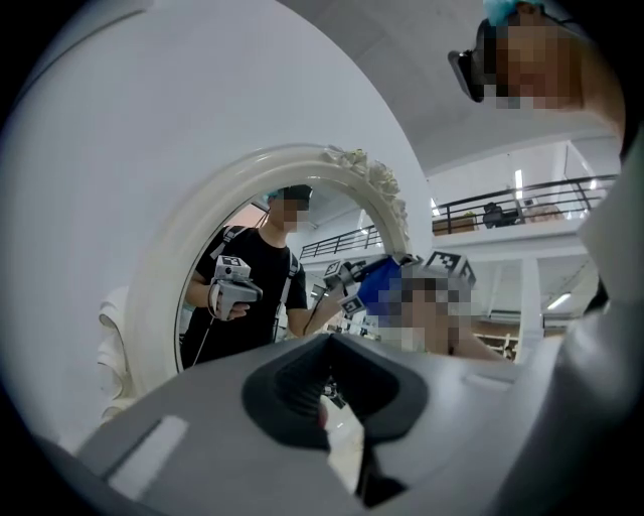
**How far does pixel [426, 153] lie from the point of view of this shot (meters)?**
2.906 meters

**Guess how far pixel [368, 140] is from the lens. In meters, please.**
0.386 meters

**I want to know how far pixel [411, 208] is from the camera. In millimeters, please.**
518 millimeters

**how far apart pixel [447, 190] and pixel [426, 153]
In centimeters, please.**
105.9 centimeters

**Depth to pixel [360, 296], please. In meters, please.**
0.345 meters

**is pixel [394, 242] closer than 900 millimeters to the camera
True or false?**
true

